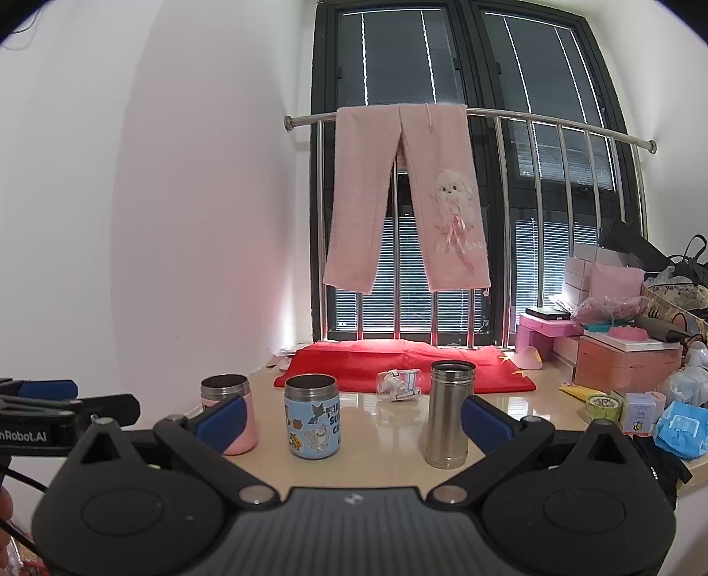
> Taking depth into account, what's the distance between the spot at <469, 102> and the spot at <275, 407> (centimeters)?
About 132.1 cm.
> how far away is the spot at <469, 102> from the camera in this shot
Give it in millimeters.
About 1079 mm.
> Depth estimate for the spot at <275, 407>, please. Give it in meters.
About 0.674 m.
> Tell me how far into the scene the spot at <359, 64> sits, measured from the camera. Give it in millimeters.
About 1151 mm.
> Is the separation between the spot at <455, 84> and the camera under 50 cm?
No.
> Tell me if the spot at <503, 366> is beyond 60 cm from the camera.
Yes.
